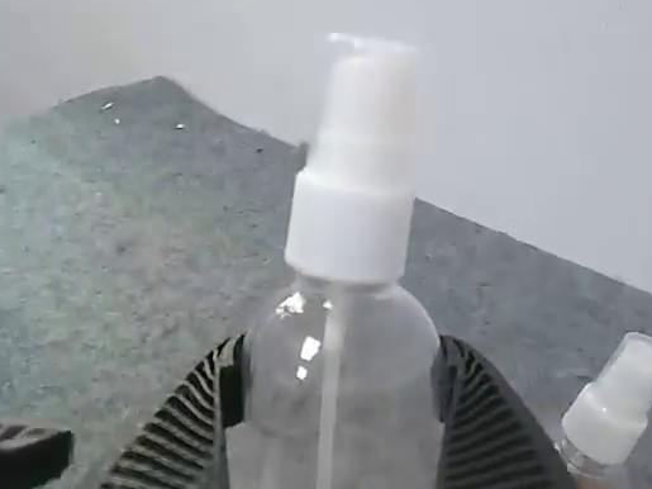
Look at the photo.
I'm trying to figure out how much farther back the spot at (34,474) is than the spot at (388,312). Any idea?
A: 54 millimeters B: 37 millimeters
B: 37 millimeters
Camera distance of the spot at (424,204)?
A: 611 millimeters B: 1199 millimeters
A: 611 millimeters
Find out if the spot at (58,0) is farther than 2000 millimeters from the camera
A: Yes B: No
B: No
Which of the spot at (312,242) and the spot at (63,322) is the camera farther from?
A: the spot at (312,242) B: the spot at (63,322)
B: the spot at (63,322)
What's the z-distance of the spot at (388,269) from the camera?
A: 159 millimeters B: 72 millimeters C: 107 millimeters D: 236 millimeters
C: 107 millimeters
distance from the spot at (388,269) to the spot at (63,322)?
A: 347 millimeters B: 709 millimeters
A: 347 millimeters
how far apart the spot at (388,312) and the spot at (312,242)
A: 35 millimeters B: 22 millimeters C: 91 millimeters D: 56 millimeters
B: 22 millimeters
